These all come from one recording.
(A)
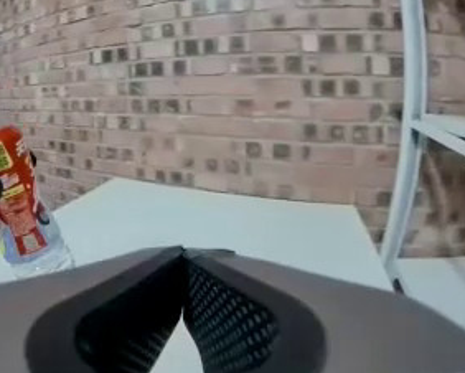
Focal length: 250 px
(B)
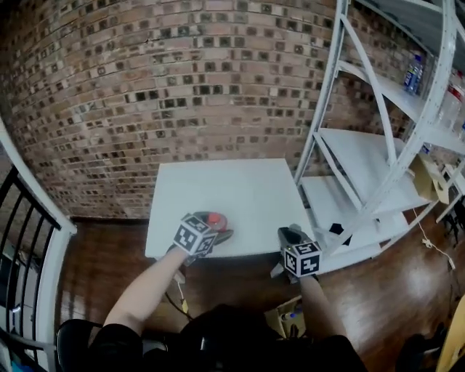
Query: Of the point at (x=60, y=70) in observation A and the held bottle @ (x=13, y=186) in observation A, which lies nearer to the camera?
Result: The held bottle @ (x=13, y=186) in observation A
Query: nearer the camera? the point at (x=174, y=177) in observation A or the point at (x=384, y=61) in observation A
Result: The point at (x=384, y=61) in observation A
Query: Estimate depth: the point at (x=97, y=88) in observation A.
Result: ~782 mm
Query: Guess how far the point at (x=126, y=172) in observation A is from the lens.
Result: ~882 mm
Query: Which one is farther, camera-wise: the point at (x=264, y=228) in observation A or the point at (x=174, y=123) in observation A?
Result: The point at (x=174, y=123) in observation A
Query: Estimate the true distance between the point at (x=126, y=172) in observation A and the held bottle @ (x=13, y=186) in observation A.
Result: ~752 mm
